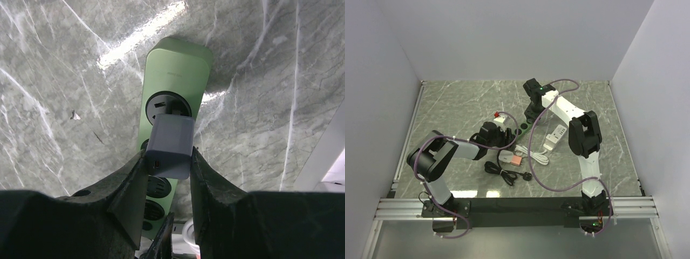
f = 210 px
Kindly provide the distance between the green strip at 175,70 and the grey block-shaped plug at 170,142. 5.0 cm.
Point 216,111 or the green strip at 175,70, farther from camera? Point 216,111.
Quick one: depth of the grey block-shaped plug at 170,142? 13.2 cm.
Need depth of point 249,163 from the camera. 21.6 cm.
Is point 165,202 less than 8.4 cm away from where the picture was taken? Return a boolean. True
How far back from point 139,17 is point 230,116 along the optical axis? 3.2 cm.
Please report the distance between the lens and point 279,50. 15.2 cm.
